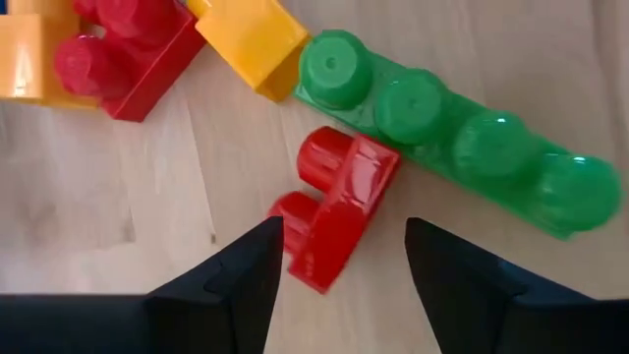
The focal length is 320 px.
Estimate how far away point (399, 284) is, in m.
0.150
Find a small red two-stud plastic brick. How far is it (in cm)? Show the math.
Location: (348, 166)
Edge pixels: (290, 271), (360, 136)
Size in pixels = sqrt((360 - 290)^2 + (271 - 136)^2) = 152 px
Physical size ≈ 5.8 cm
Distance = focal length * physical size / size in pixels = 320 * 5.8 / 152 = 12.2 cm
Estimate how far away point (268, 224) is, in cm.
9.9
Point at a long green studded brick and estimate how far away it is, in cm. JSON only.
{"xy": [468, 141], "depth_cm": 10.8}
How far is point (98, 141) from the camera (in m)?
0.173
